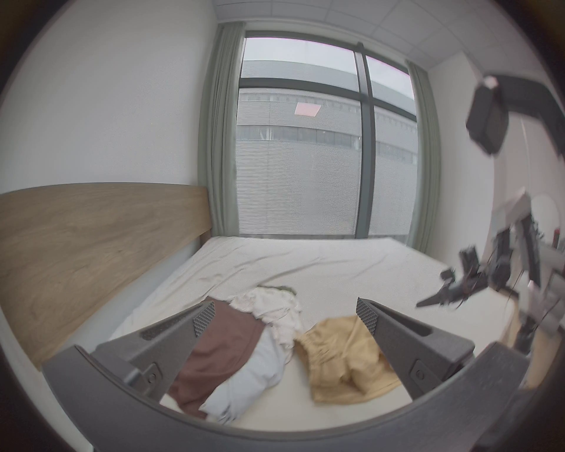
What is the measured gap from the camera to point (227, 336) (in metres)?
0.359

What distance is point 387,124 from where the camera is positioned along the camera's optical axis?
1.371 metres

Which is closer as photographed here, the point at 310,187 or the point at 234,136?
the point at 234,136

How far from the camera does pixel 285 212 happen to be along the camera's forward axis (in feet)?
5.075

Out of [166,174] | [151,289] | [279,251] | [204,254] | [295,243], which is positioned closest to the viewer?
[151,289]

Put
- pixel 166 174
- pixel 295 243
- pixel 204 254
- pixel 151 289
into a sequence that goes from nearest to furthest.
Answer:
pixel 151 289 < pixel 166 174 < pixel 204 254 < pixel 295 243

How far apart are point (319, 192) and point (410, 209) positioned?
1264mm

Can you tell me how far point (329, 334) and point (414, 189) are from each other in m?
2.110

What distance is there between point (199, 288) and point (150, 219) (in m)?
0.401

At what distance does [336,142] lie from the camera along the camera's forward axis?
1452 mm

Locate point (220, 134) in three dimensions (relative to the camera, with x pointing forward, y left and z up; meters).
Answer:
(1.145, 0.533, 0.795)

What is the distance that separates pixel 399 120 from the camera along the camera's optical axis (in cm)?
137.0

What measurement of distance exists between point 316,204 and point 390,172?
3.206 feet

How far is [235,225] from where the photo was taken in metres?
1.405

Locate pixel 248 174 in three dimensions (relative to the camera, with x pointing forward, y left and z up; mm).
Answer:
(1442, 337, 508)

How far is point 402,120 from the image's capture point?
4.503 ft

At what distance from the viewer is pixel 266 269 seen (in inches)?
33.61

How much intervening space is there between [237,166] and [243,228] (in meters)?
0.628

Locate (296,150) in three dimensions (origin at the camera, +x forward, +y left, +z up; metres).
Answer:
(1.437, -0.140, 0.765)

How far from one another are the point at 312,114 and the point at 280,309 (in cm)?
173.4

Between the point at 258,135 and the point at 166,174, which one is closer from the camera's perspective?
the point at 166,174

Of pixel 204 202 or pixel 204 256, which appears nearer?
pixel 204 256

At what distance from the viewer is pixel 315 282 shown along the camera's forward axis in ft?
2.447
